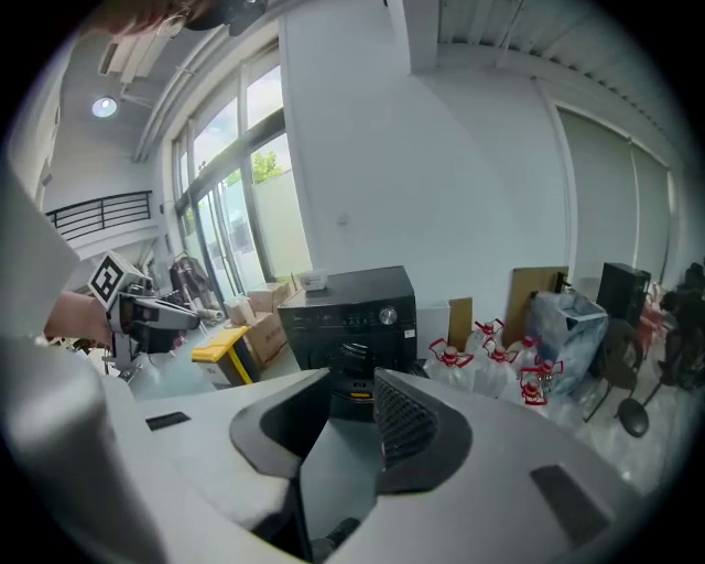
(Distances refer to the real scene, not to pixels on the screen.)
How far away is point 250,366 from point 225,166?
2687 mm

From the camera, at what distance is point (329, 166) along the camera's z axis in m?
1.18

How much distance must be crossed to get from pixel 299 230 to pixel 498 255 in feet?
6.29

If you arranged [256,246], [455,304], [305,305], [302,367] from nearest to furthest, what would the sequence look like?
1. [305,305]
2. [302,367]
3. [455,304]
4. [256,246]

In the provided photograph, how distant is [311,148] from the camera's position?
1.16 metres

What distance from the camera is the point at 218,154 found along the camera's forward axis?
1.70 metres

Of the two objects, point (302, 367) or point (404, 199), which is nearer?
point (302, 367)

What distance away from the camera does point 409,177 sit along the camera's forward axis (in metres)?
1.04

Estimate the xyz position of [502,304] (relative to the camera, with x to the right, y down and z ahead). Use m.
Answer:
(1.254, 0.148, 1.112)

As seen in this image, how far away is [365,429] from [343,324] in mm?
778

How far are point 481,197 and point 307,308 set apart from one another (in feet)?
4.39

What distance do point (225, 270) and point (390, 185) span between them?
9.337 feet

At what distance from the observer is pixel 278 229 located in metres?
1.88

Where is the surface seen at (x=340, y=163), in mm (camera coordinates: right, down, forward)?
(-95, -979, 1142)

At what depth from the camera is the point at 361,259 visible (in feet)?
4.51

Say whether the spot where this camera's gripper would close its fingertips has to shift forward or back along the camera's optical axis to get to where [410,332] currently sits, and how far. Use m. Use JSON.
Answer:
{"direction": "forward", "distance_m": 0.496}

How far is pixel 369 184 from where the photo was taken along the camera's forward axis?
3.752ft

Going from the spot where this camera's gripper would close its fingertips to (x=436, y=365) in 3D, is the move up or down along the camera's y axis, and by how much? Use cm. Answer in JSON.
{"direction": "down", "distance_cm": 31.7}

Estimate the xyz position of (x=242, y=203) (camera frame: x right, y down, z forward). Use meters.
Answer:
(-1.531, -1.167, 1.930)

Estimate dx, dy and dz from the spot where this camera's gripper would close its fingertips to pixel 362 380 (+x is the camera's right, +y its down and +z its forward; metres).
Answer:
(0.061, 0.453, 0.723)

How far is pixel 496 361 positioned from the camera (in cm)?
67.6

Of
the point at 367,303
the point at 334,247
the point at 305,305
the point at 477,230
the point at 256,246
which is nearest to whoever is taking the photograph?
the point at 367,303

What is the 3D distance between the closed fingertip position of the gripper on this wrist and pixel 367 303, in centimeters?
48.6

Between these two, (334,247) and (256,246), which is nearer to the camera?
(334,247)

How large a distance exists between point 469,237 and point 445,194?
35.7 cm

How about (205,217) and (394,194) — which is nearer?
(394,194)

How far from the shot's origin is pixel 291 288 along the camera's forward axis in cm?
192.7
